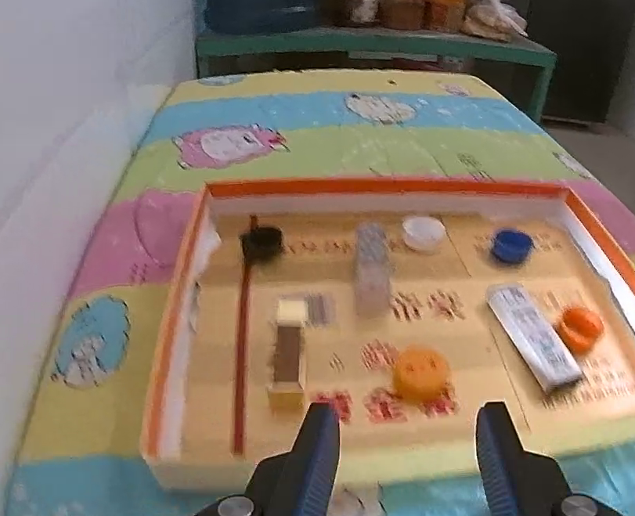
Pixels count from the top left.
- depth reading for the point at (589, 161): 68.5in.
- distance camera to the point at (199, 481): 7.5in.
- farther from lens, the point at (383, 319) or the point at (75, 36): The point at (75, 36).
